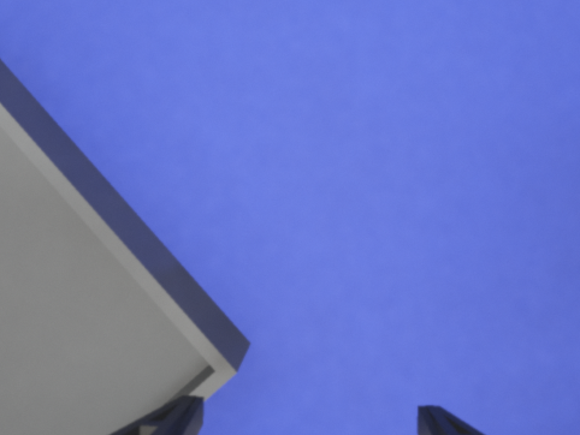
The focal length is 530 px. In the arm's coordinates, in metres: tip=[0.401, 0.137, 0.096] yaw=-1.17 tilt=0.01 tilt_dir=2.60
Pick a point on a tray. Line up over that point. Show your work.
Tray: at (37, 282)
Where the gripper would land: (313, 354)
Error right in the picture: about -0.084 m
Error up in the picture: about 0.019 m
Picture right, in the arm's axes = (cos(yaw), sin(yaw)) = (cos(-1.17), sin(-1.17)) = (0.390, -0.921)
Picture up, in the arm's axes = (-sin(yaw), cos(yaw)) = (0.921, 0.390)
Move = error right * picture right + error up * picture up = -0.084 * (0.390, -0.921) + 0.019 * (0.921, 0.390) = (-0.015, 0.085) m
New position = tip + move = (0.401, 0.137) + (-0.015, 0.085) = (0.386, 0.222) m
Length of the move = sqrt((-0.015)^2 + 0.085^2) = 0.086 m
Lined up before the move (within 0.02 m)? 0.086 >= 0.02, so no
